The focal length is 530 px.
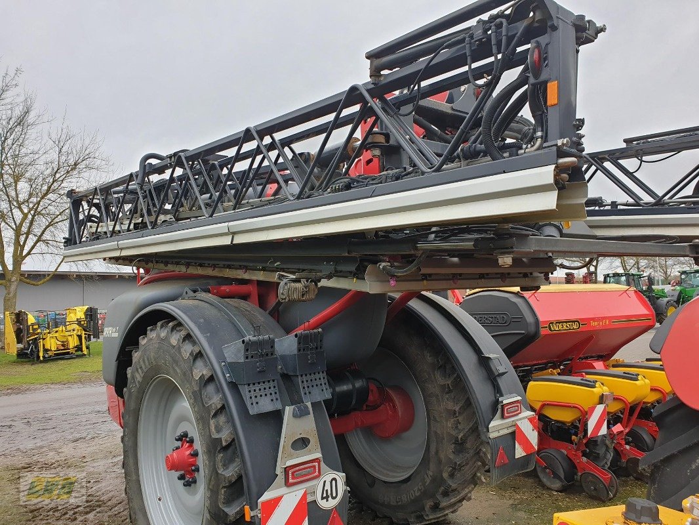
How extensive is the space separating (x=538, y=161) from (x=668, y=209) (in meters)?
2.88

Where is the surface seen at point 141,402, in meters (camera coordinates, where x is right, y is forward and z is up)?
(-1.27, 3.25, -0.85)

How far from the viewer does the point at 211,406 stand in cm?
252

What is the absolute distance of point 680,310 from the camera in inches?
82.7

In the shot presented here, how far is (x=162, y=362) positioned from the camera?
2.95 m

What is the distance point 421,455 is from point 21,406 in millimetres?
8415

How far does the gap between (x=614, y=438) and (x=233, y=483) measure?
3901 millimetres

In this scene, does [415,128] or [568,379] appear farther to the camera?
[568,379]

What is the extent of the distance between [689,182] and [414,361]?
8.75 feet

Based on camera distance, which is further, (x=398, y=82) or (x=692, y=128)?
(x=692, y=128)

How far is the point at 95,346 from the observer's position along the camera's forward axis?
64.7 feet

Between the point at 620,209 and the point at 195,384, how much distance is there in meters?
3.28

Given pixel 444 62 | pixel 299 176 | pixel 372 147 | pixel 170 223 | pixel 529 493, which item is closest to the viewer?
pixel 444 62

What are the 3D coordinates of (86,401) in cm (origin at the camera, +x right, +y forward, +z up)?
(-459, 934, -243)

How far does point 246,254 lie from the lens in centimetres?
325

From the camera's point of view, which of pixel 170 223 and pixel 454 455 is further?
pixel 170 223

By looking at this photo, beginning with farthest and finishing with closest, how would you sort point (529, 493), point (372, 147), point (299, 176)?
point (529, 493)
point (299, 176)
point (372, 147)

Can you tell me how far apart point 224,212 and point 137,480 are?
175 cm

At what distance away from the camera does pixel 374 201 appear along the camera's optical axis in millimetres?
2004

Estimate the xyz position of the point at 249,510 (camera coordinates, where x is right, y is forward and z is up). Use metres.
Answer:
(-0.43, 2.31, -1.07)

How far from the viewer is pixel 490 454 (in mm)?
3090

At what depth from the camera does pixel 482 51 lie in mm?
1947

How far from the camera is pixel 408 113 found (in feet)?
7.89
